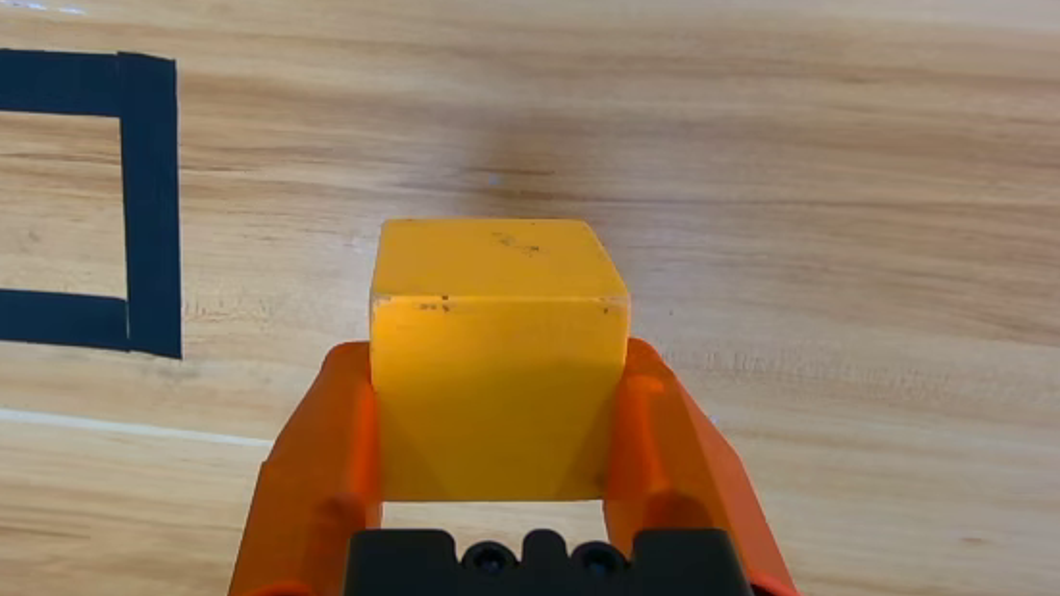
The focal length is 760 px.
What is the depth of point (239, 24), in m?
0.24
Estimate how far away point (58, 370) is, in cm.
27.7
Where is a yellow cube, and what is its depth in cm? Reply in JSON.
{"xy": [499, 316], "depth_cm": 12.0}
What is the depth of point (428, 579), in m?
0.08
